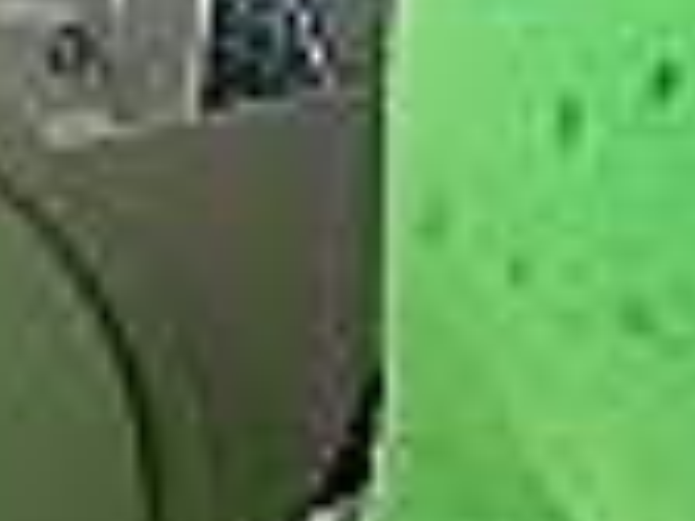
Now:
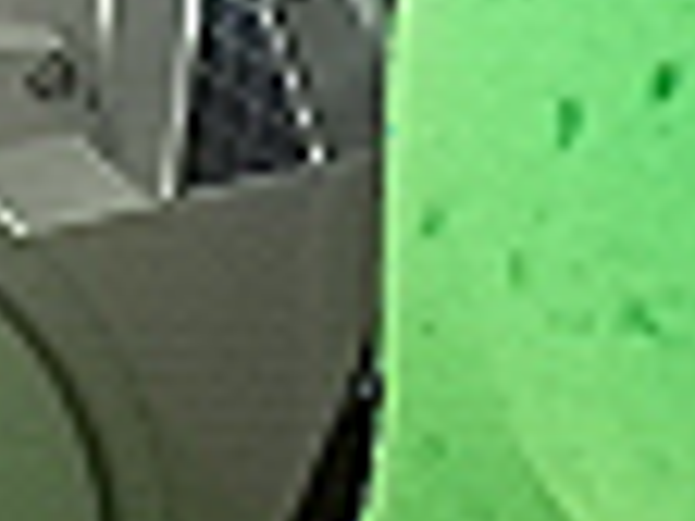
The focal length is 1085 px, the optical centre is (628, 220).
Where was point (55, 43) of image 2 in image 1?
[68, 16]
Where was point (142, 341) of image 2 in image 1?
[168, 269]
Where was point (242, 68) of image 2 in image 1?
[253, 27]
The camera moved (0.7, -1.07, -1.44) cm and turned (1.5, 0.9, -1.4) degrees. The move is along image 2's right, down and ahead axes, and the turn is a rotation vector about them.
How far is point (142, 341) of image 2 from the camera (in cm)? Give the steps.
Same point in image 1: (168, 269)
Lens distortion: small
Corrected for the turn = (168, 269) rotated by (-1.5, -0.9, 1.4) degrees = (146, 286)
Parallax in y = 286 - 341 = -55 px
Pixels from centre = 286 - 220 = 66 px
Depth = (focal length * move down - pixels from centre * move ahead) / parallax = (1085 * (-1.07) - 66 * (-1.44)) / (-55) = (-1160.95 - (-95.04)) / (-55) = -1065.91 / (-55) = 19.4 cm
